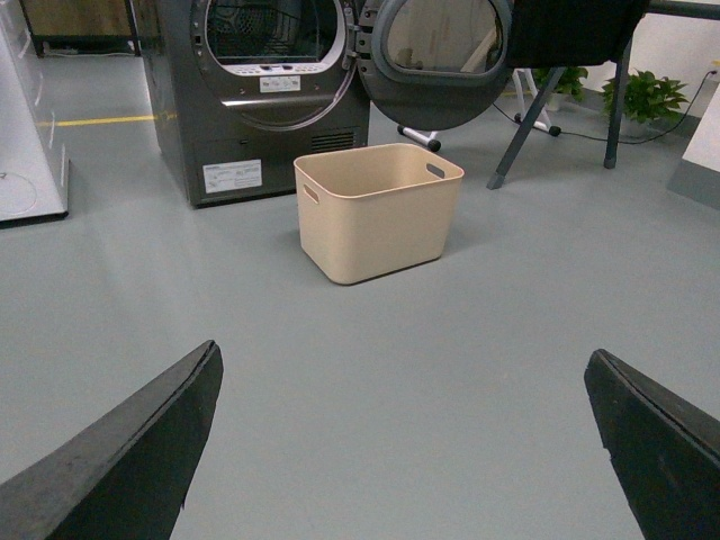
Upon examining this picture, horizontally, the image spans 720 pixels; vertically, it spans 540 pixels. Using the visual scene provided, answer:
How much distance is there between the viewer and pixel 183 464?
85mm

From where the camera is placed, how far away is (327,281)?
3.675 ft

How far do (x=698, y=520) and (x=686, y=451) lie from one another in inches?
0.44

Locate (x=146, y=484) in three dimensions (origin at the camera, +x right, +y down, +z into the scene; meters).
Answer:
(-0.035, 0.034, 0.072)

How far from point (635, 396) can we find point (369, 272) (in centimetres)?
102.1

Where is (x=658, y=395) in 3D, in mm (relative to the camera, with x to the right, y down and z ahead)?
(55, 22, 82)

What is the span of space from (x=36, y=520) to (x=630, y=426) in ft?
0.316

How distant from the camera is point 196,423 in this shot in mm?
88

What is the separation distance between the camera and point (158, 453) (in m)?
0.075

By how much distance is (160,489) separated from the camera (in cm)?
7.7

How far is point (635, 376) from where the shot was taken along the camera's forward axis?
8.8 cm

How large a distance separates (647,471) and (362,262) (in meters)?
0.999

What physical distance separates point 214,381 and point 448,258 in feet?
3.926

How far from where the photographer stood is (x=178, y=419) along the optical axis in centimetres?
8.0

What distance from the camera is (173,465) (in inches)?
3.18

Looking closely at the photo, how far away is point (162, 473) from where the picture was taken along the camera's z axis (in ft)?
0.253

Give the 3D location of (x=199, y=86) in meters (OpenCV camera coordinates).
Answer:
(-0.425, -0.508, 1.188)
